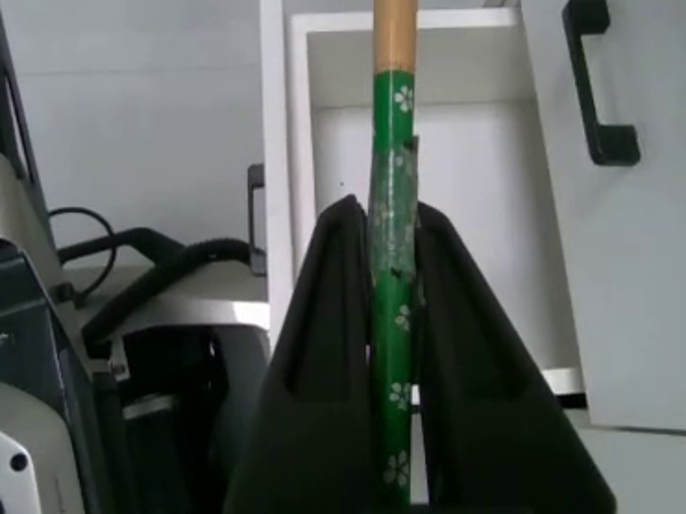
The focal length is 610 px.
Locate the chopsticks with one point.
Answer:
(396,122)

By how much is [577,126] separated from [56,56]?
1067mm

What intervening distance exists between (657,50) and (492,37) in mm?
255

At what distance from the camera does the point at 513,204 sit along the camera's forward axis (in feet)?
2.02

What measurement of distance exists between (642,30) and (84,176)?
3.234 ft

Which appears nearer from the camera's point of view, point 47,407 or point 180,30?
point 47,407

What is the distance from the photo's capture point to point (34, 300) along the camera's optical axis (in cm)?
30.2

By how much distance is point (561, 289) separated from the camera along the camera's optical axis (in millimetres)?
596

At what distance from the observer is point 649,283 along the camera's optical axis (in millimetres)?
316

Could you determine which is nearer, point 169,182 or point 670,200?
point 670,200

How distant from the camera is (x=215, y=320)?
0.72 metres

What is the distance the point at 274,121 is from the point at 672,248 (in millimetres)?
284

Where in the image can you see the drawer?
[328, 106]

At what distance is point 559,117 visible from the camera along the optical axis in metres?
0.41

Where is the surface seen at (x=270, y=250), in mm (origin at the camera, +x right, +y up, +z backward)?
(-52, 4, -430)

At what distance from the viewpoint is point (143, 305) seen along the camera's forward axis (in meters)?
0.74

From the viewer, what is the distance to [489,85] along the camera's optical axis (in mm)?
615

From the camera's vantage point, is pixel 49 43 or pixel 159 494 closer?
pixel 159 494

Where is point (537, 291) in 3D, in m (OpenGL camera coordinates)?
(0.192, -0.034, -0.596)
